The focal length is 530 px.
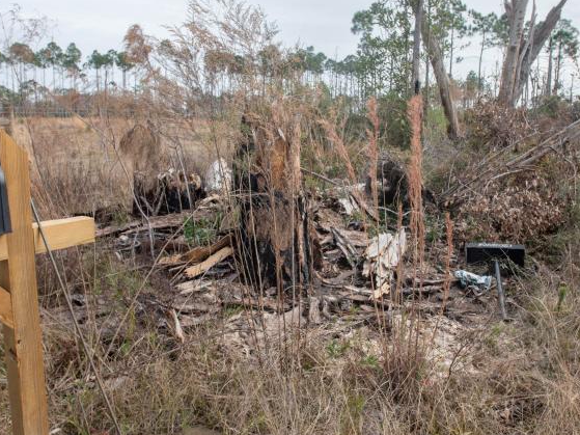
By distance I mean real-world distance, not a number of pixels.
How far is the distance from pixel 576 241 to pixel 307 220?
271cm

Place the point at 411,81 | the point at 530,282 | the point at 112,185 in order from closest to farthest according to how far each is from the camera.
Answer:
the point at 530,282
the point at 112,185
the point at 411,81

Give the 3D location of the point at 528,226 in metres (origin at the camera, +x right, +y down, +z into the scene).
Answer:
(2.48, 0.08, 5.78)

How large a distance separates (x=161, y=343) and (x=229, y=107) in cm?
161

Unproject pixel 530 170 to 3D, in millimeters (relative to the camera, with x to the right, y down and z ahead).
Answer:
(2747, -552, 6302)

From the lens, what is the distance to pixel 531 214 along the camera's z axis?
19.1 ft

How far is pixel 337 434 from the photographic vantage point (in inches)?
86.6

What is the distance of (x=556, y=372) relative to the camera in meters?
2.89

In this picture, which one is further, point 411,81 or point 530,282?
point 411,81

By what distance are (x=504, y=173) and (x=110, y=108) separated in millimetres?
4268

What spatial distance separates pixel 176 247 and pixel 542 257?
11.7ft

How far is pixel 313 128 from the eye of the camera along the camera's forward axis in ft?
14.5

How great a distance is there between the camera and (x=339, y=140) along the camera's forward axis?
2779mm

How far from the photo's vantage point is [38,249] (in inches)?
74.5

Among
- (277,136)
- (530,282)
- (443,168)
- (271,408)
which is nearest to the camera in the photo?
(271,408)

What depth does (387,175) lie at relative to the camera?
647 centimetres

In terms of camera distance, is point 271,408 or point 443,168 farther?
point 443,168

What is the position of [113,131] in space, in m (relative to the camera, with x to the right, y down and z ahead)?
(-1.67, -0.81, 4.84)

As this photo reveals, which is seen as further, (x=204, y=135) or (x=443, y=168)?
(x=443, y=168)

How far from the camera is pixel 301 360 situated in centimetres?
276

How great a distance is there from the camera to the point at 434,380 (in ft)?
8.94

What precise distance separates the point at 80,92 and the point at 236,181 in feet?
6.69

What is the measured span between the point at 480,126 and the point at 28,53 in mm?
6141
